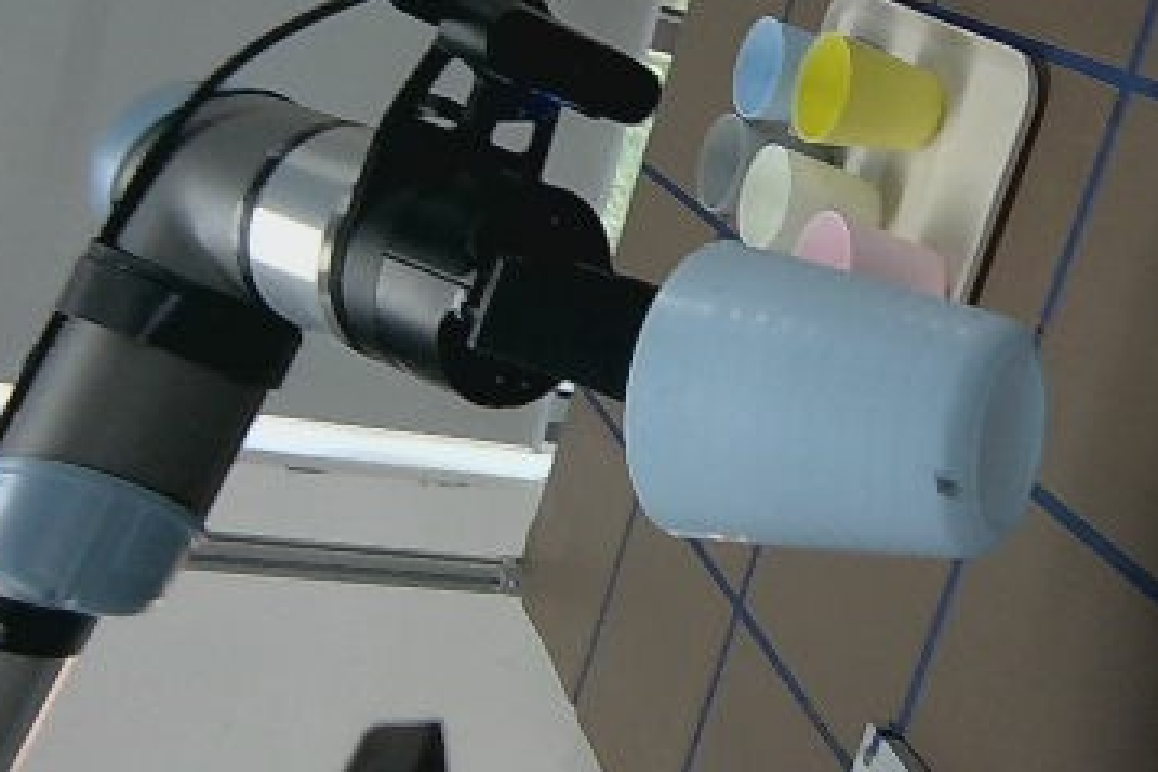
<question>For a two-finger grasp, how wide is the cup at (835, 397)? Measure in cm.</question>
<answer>7.0 centimeters</answer>
